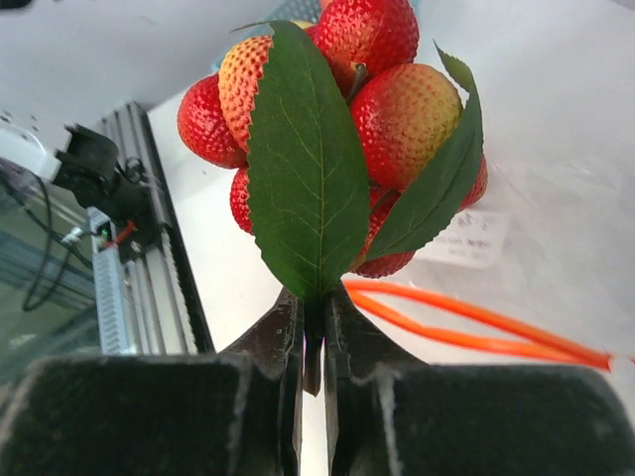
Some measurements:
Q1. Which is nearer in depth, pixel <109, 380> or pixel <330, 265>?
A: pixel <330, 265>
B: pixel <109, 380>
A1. B

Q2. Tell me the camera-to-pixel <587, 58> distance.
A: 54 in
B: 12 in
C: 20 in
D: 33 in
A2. C

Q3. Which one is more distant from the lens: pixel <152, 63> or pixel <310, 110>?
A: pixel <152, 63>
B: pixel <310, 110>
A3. A

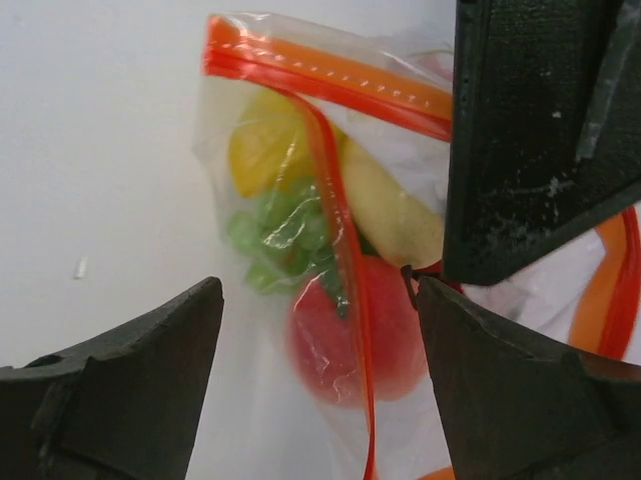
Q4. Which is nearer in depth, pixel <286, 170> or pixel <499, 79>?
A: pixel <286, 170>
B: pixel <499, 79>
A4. B

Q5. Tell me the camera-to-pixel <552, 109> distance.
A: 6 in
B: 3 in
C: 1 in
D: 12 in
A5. B

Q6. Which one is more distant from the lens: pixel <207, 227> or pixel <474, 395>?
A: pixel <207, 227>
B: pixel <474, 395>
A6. A

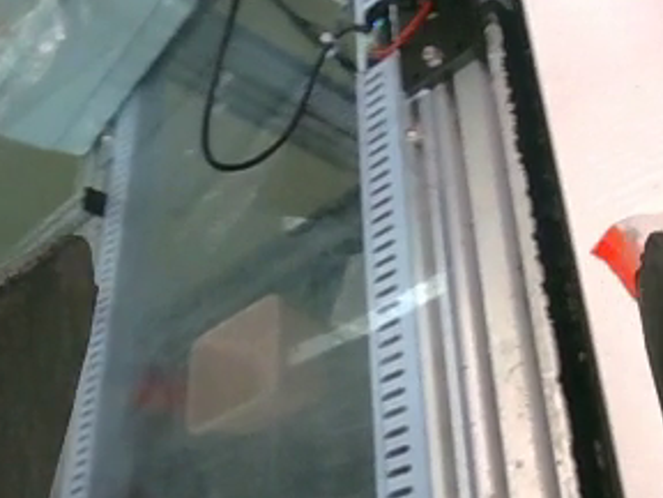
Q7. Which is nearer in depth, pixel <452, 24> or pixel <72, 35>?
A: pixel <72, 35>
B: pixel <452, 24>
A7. B

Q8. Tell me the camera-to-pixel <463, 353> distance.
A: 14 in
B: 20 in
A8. B

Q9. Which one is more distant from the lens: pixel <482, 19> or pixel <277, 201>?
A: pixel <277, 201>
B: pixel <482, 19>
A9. A

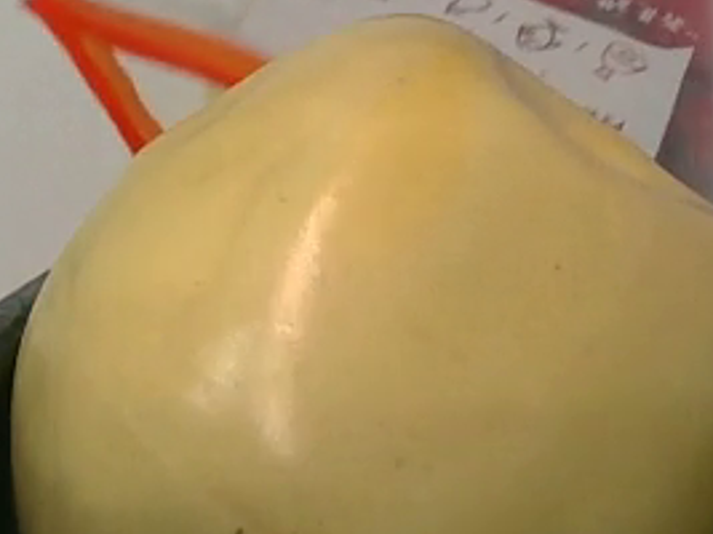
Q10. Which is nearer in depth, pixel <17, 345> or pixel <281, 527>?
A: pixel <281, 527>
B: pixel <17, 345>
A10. A

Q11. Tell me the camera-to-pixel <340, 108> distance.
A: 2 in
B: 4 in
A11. B

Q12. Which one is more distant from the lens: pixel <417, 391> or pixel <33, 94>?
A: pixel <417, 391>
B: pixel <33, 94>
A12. B

